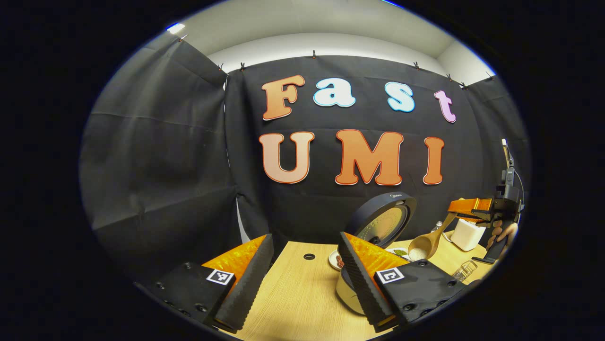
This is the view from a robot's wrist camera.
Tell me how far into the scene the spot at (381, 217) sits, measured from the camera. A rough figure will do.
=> 13 inches
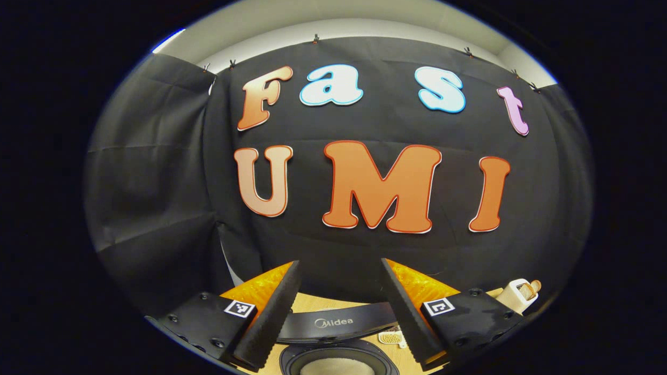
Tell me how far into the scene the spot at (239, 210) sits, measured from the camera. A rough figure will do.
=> 30 inches
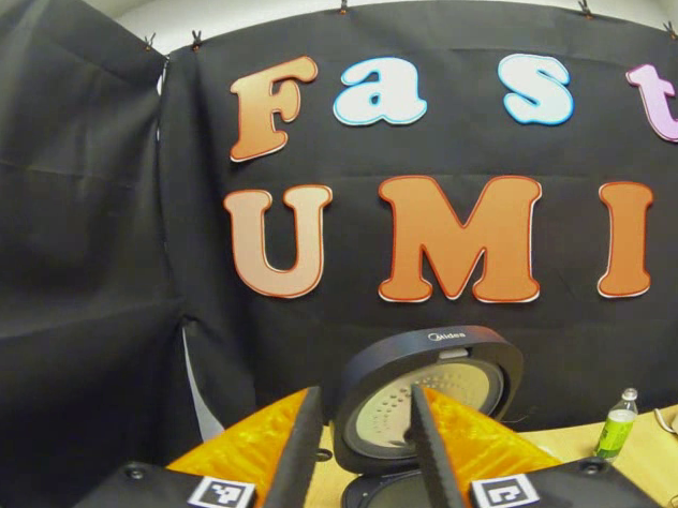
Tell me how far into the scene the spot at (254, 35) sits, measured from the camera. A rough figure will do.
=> 36 inches
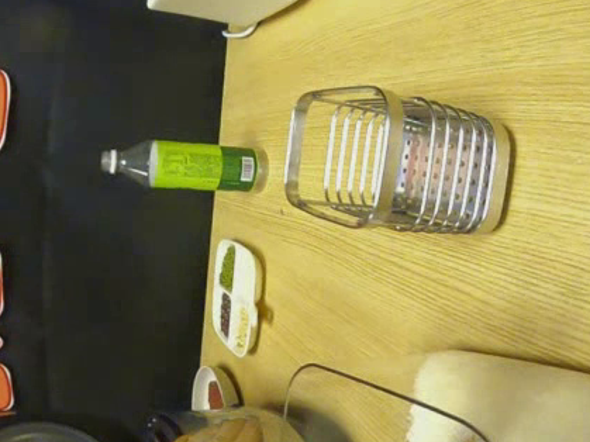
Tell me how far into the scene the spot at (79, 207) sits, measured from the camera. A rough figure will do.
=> 28 inches
